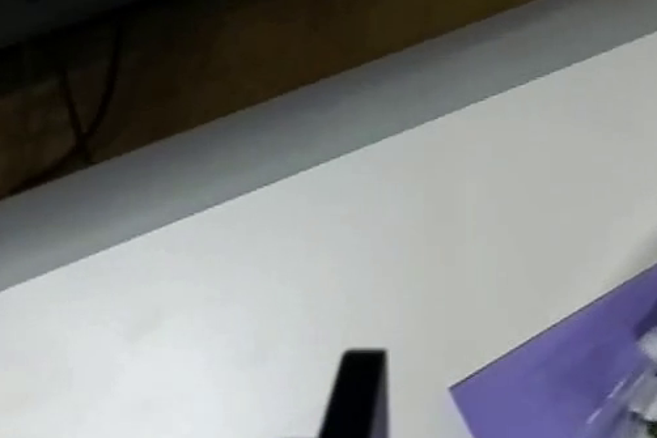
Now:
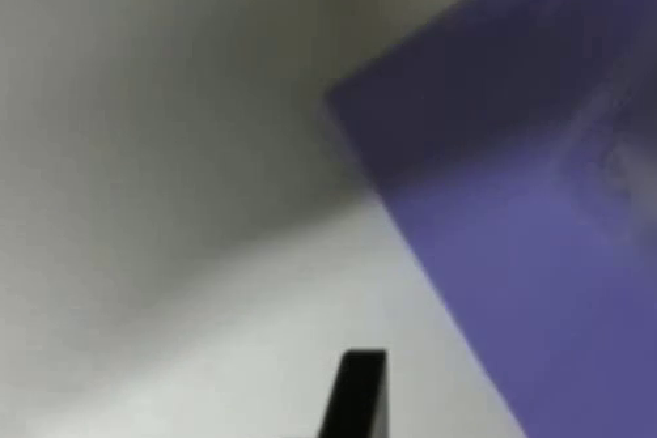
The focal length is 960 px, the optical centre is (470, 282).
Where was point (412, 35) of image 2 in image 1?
[498, 360]
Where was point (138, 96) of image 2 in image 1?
hidden
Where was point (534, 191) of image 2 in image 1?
[553, 435]
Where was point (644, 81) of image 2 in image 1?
[614, 380]
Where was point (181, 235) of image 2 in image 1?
out of view
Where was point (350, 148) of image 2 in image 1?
[462, 415]
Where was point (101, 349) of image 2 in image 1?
out of view
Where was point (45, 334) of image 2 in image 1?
out of view
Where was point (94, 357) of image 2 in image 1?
out of view
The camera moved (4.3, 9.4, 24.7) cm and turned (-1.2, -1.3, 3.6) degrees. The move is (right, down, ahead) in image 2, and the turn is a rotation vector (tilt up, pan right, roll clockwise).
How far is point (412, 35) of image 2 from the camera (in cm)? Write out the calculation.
In image 1: (498, 360)
Lens distortion: small
With the camera's turn undone = (498, 360) rotated by (1.2, 1.3, -3.6) degrees = (524, 337)
Shift in y = 337 - 35 = 302 px
Pixels from centre = 337 - 282 = 55 px
Depth = (focal length · move down - pixels from centre · move ahead) / shift = (960 · 9.4 - 55 · 24.7) / 302 = (9024 - 1358.5) / 302 = 7665.5 / 302 = 25.4 cm
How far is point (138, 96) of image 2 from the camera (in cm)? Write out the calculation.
In image 1: hidden, so can't triangulate
Depth by eye ≈ 23.8 cm
